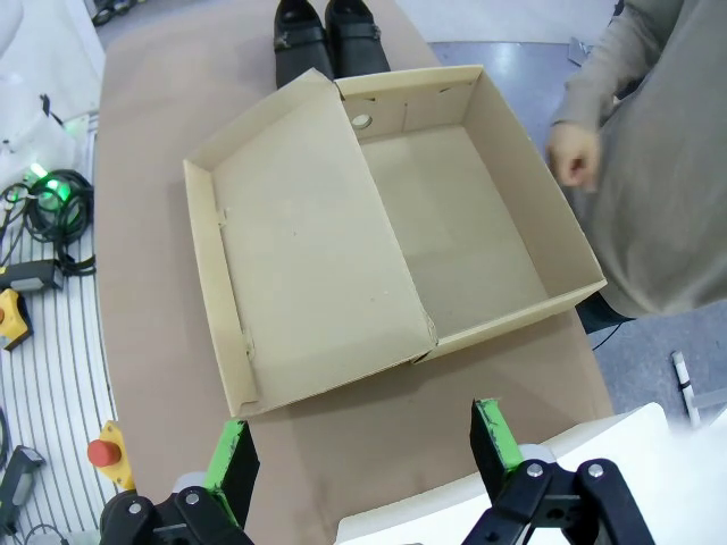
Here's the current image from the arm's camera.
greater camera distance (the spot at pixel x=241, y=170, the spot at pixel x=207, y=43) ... The spot at pixel x=207, y=43
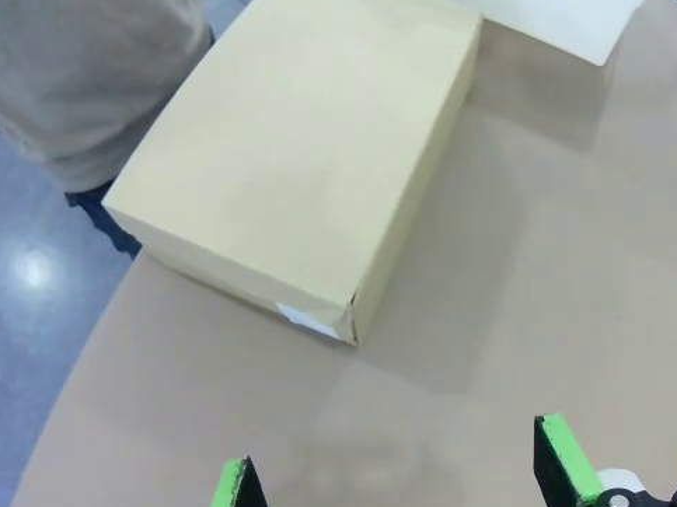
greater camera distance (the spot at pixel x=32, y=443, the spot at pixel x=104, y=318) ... The spot at pixel x=32, y=443
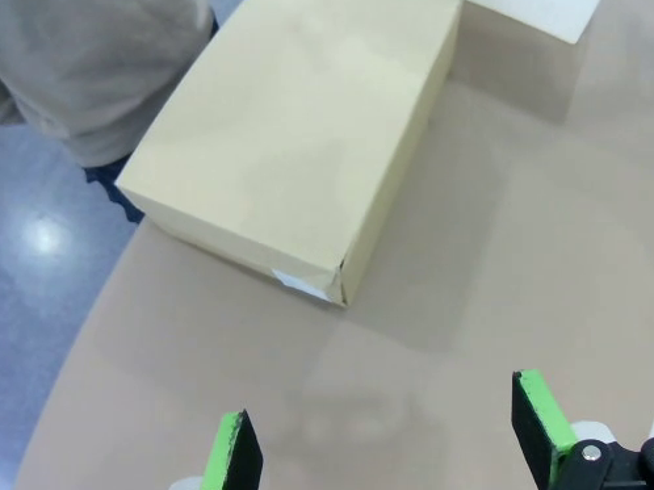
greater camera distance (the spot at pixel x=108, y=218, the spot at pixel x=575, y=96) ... The spot at pixel x=108, y=218
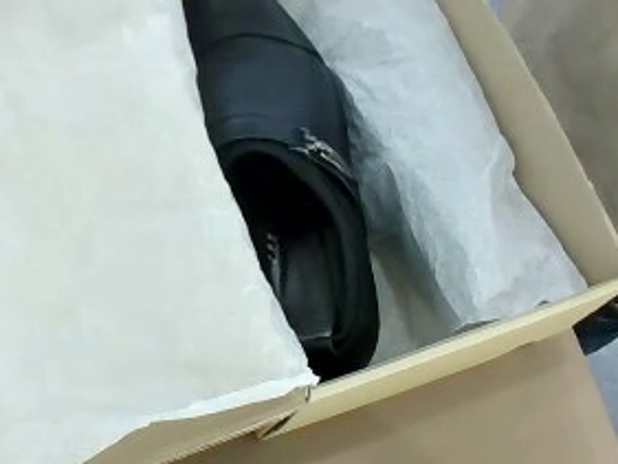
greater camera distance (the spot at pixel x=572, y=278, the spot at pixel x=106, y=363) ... The spot at pixel x=572, y=278
